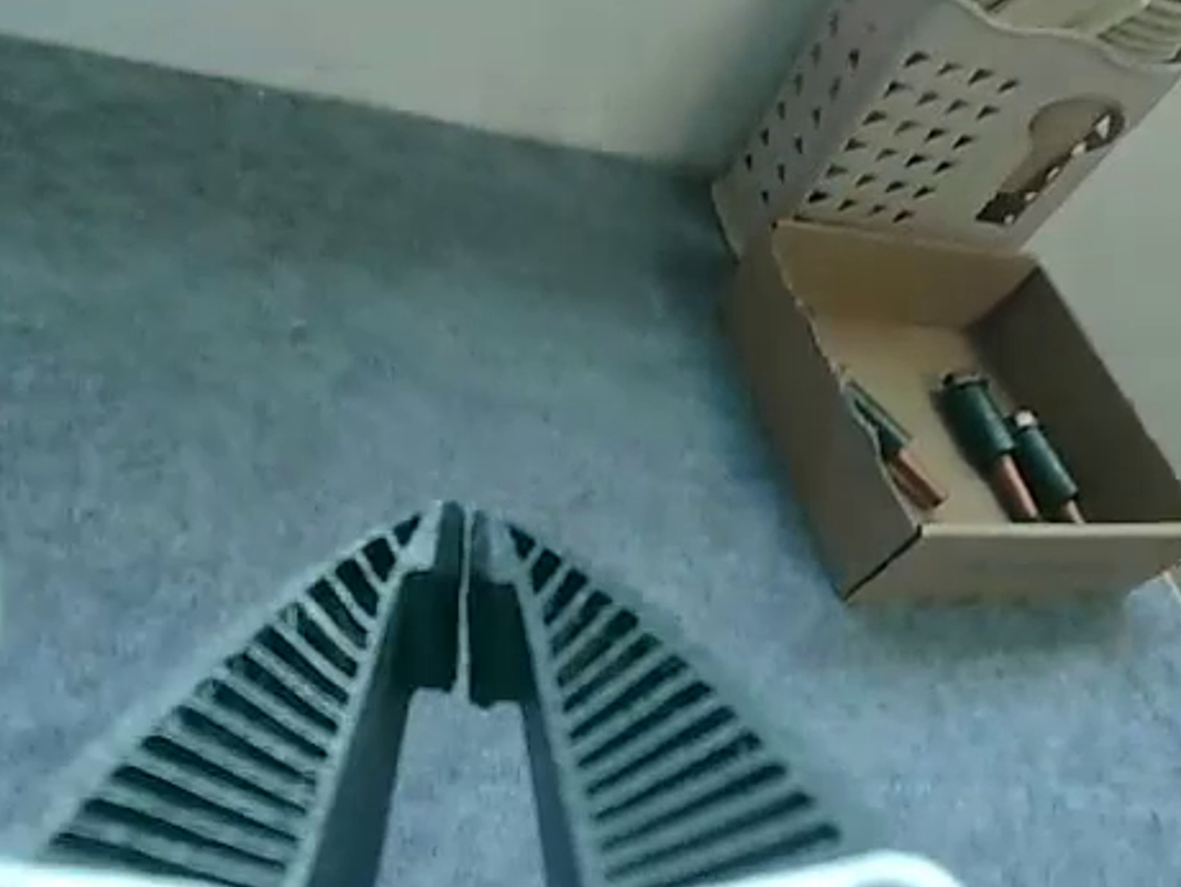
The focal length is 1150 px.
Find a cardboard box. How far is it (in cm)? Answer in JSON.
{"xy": [887, 308], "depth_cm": 64.5}
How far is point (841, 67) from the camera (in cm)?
58.0
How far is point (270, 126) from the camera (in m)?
0.545
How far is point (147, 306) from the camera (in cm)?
44.0
